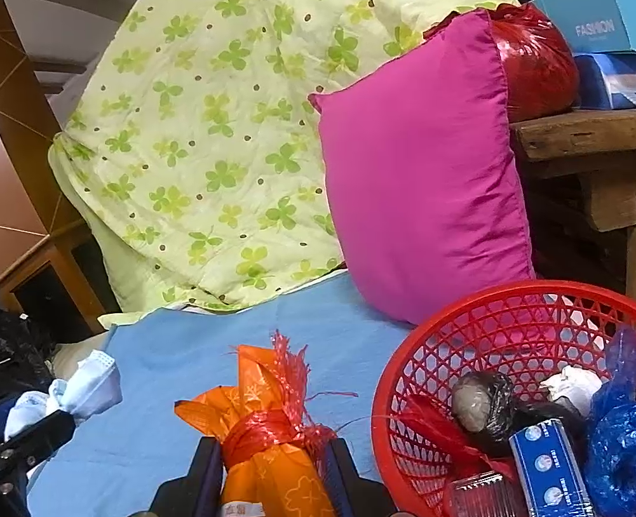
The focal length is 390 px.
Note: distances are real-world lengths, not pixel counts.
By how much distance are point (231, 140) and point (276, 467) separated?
3.777 ft

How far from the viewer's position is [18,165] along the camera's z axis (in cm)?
102.0

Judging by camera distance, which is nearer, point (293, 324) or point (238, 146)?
point (293, 324)

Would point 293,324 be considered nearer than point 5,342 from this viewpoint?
Yes

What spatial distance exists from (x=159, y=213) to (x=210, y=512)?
3.954 feet

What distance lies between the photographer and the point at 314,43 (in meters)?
0.781

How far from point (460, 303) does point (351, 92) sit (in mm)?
355

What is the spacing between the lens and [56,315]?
1.162m

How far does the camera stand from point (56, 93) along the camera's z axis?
3.439 meters

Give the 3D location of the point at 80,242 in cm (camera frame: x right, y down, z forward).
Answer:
(-82.4, -9.1, 119.6)

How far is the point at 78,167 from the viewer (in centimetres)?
116.8

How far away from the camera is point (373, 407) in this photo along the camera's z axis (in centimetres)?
23.9

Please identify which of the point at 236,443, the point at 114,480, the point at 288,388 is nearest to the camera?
the point at 236,443

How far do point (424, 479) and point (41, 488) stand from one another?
0.706 metres

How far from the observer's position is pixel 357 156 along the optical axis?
0.500m

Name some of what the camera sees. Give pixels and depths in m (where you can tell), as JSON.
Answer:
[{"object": "blue-and-white box", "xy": [549, 479], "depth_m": 0.177}, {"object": "red mesh basket", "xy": [540, 304]}, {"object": "blue plastic bag", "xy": [626, 456]}]

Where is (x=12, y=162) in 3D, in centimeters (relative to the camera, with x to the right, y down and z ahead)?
(-98.8, -39.3, 99.3)

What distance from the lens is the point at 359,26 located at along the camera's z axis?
668mm
